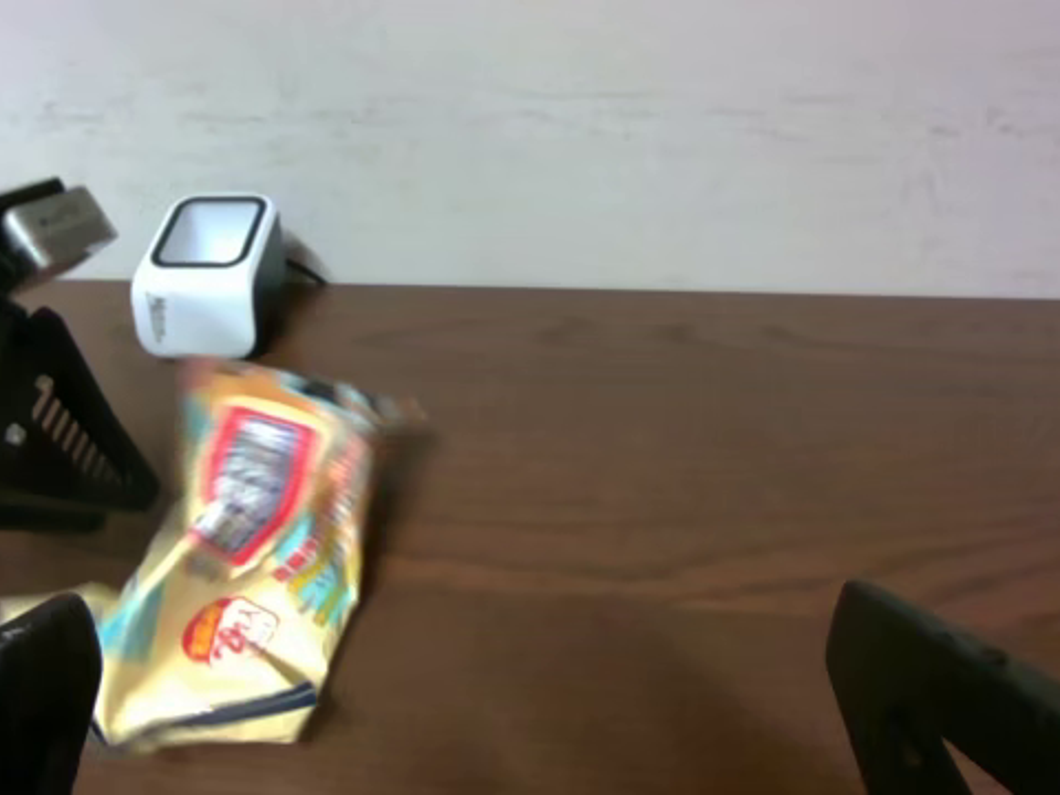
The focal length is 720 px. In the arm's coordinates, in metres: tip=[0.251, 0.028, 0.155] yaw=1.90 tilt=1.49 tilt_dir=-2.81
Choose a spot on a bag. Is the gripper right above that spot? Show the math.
Bag: pixel (259, 562)
Going straight down, the gripper lands: below the image
Error right in the image ~ -0.079 m
Error up in the image ~ 0.140 m
Image right, in the arm's axes = (cos(yaw), sin(yaw)) = (cos(1.90), sin(1.90)) = (-0.323, 0.946)
Image up, in the arm's axes = (-sin(yaw), cos(yaw)) = (-0.946, -0.323)
Move = error right * image right + error up * image up = -0.079 * (-0.323, 0.946) + 0.140 * (-0.946, -0.323) = (-0.107, -0.120) m
New position = tip + move = (0.251, 0.028) + (-0.107, -0.120) = (0.144, -0.092) m
Distance to move = sqrt((-0.107)**2 + (-0.120)**2) = 0.161 m
Lined up (within 0.02 m)? 0.161 >= 0.02, so no
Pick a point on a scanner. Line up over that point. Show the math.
Scanner: pixel (204, 270)
Going straight down, the gripper lands: below the image
Error right in the image ~ -0.171 m
Error up in the image ~ 0.387 m
Image right, in the arm's axes = (cos(yaw), sin(yaw)) = (cos(1.90), sin(1.90)) = (-0.323, 0.946)
Image up, in the arm's axes = (-sin(yaw), cos(yaw)) = (-0.946, -0.323)
Move = error right * image right + error up * image up = -0.171 * (-0.323, 0.946) + 0.387 * (-0.946, -0.323) = (-0.311, -0.287) m
New position = tip + move = (0.251, 0.028) + (-0.311, -0.287) = (-0.060, -0.259) m
Distance to move = sqrt((-0.311)**2 + (-0.287)**2) = 0.423 m
Already lined up (within 0.02 m)? 0.423 >= 0.02, so no
